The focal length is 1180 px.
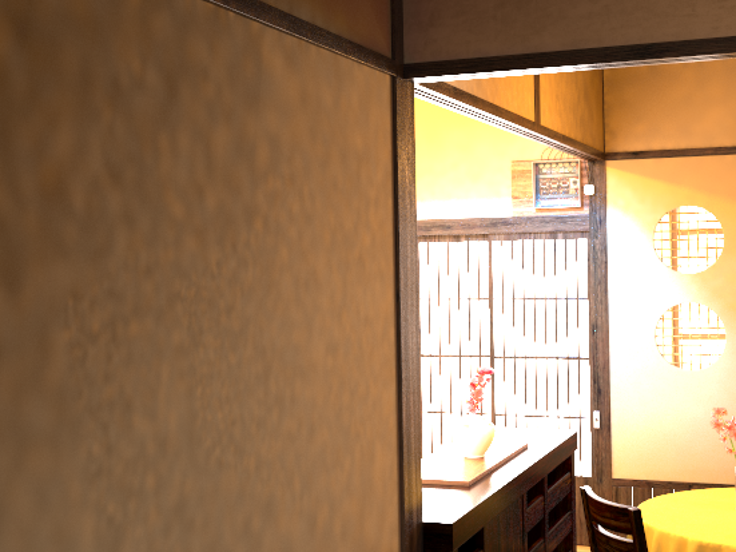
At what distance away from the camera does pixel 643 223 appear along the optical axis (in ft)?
24.4

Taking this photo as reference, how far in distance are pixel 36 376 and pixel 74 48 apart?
61 centimetres

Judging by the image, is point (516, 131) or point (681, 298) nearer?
point (516, 131)

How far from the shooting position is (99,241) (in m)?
2.24

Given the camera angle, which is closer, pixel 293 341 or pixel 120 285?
pixel 120 285

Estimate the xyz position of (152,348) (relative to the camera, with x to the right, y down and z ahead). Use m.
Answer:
(-0.44, 0.15, 2.42)

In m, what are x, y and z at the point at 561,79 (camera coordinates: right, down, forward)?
(1.03, -1.04, 6.30)

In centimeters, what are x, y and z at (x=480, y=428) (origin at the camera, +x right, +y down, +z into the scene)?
(48, 65, 507)

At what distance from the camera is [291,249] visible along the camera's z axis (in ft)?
10.0

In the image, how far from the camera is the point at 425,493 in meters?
4.46

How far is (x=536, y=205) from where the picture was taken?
766cm

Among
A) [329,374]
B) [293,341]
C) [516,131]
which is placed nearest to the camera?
[293,341]

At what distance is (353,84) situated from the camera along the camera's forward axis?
3.49m

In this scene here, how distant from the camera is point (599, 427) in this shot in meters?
7.54

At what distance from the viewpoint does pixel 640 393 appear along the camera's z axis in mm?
7465

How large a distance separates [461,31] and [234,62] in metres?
1.24

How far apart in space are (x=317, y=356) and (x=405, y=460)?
77cm

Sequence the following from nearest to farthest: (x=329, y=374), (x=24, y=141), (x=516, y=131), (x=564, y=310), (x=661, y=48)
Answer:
(x=24, y=141)
(x=329, y=374)
(x=661, y=48)
(x=516, y=131)
(x=564, y=310)

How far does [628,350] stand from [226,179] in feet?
17.0

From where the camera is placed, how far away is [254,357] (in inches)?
112

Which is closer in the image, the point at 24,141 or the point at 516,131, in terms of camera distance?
the point at 24,141

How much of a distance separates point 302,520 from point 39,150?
1412 millimetres

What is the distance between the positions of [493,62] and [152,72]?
160 centimetres
